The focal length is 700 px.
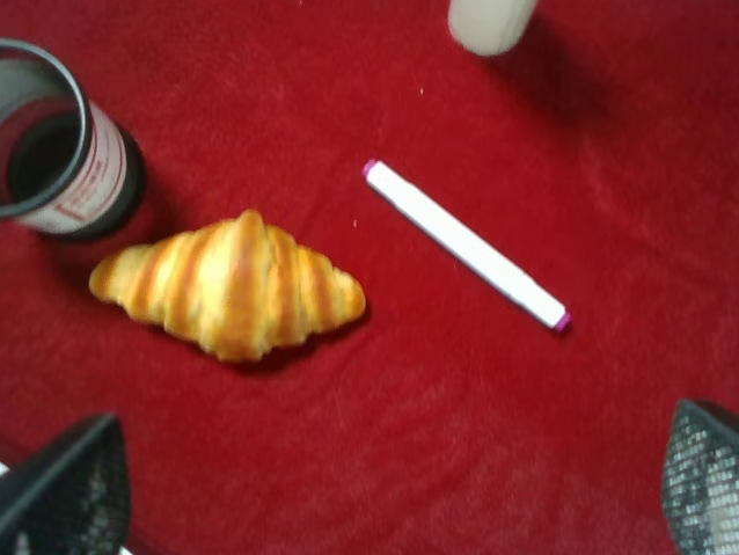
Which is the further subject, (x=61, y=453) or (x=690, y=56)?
(x=690, y=56)

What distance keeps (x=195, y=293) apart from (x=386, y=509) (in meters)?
0.167

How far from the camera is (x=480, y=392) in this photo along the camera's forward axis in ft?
1.380

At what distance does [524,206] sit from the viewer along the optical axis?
1.430 ft

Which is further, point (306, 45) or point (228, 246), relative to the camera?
point (306, 45)

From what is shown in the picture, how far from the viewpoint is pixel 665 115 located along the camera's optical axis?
1.462 feet

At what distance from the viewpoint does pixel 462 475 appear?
41.4cm

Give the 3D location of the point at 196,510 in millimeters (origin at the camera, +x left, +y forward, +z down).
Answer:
(101, 408, 135)

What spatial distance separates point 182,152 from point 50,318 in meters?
0.127

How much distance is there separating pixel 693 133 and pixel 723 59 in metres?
0.054

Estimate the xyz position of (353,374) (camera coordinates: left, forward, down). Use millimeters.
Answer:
(9, 419, 59)

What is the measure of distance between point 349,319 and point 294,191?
8.8 cm

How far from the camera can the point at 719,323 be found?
0.431 metres

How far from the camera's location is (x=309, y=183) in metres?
0.434

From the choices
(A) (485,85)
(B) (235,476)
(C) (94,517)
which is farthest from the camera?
(A) (485,85)

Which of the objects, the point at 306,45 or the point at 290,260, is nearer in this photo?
the point at 290,260

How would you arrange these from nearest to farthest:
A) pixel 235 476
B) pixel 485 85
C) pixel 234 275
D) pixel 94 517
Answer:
pixel 94 517 → pixel 234 275 → pixel 235 476 → pixel 485 85

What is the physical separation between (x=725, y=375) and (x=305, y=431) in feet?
0.840

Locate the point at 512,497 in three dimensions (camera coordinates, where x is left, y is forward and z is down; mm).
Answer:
(-84, 413, 130)

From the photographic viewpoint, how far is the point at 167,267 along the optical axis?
1.274 feet

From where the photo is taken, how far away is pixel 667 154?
0.443 metres

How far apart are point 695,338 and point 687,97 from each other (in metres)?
0.152

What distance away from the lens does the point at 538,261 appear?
432 mm
